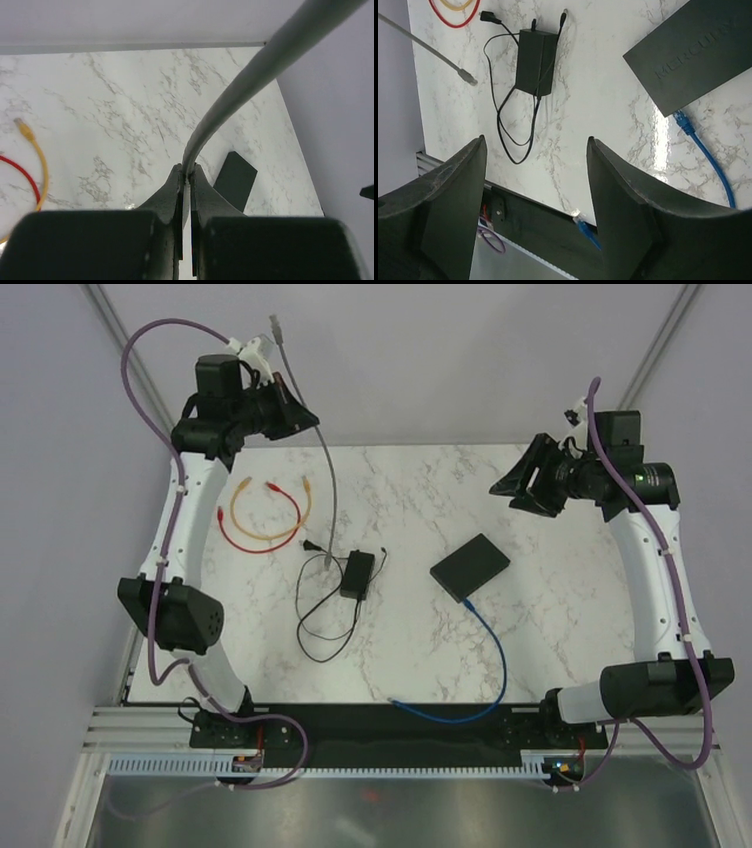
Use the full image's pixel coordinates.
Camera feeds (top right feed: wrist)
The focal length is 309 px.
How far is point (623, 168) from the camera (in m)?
0.103
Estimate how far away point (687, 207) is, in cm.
6.8
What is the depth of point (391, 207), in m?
0.070
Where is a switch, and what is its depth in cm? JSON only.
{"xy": [710, 39], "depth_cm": 34.3}
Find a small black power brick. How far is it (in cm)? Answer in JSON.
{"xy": [536, 62], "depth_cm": 50.9}
